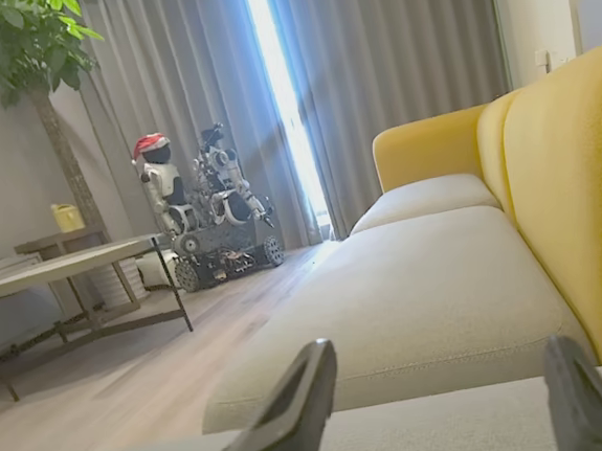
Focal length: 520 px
1. What's the range from the camera to pixel (563, 145)? Give it in feet. Leave out the unit.
2.2
2. what is distance of pixel (252, 216) to the camera
Give it in feet. Leave out the unit.
12.1
3. Nearer to camera: pixel (27, 136), or pixel (171, 404)?
pixel (171, 404)
4. distance from pixel (27, 136) to pixel (398, 153)? Give it in feet. Leave out the unit.
7.5
5. In the actual world, pixel (171, 404) is how far from pixel (252, 216)? Give it in feet. Leave out the unit.
6.8
6. Estimate depth: pixel (213, 215). Give it in feet. Leave out the unit.
12.3
7. Estimate the camera's range to pixel (398, 153). Give it in feet. Leave out the unit.
9.9
